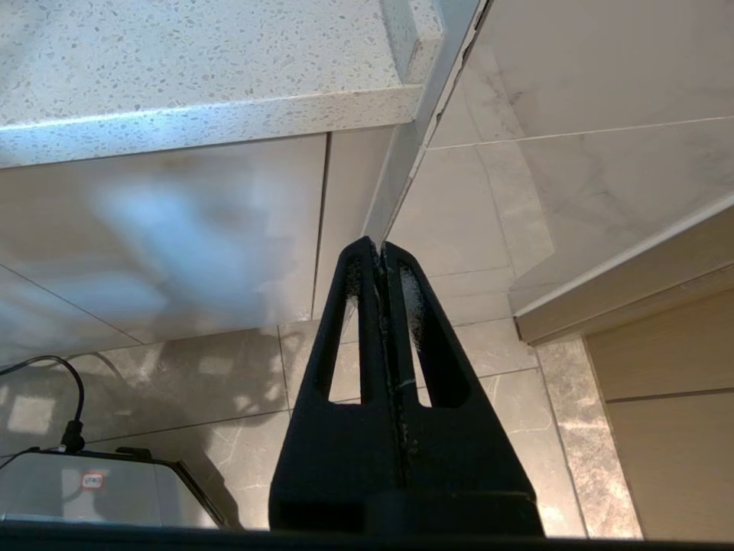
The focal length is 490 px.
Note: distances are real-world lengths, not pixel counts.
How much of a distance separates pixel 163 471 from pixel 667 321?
3.318 feet

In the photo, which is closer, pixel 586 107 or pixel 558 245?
pixel 586 107

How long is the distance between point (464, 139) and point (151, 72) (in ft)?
0.703

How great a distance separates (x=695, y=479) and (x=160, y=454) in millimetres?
1132

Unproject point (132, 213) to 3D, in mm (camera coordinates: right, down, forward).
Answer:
(-218, -58, 441)

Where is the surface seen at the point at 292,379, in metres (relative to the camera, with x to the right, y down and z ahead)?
(-0.177, 0.242, 1.136)

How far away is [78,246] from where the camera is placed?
1.612 feet

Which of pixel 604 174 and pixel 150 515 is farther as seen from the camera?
pixel 150 515

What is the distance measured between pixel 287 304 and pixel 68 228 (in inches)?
19.96

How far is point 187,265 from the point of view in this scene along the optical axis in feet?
2.018

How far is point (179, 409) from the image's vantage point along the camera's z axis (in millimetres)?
1087

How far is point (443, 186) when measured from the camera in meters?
0.433

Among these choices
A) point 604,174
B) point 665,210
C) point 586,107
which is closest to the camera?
point 586,107

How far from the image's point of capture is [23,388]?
3.413ft

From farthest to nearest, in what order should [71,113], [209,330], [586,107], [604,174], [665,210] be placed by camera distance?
1. [209,330]
2. [665,210]
3. [604,174]
4. [586,107]
5. [71,113]

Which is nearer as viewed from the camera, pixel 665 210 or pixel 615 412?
pixel 665 210

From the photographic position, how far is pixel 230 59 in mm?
297

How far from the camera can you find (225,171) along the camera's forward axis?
1.324ft

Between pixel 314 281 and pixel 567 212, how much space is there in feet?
1.288

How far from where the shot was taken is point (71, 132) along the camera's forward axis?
281mm

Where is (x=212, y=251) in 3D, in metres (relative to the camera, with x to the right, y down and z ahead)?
(-0.188, -0.029, 0.582)

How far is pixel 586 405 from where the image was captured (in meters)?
1.243

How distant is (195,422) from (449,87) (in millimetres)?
1016
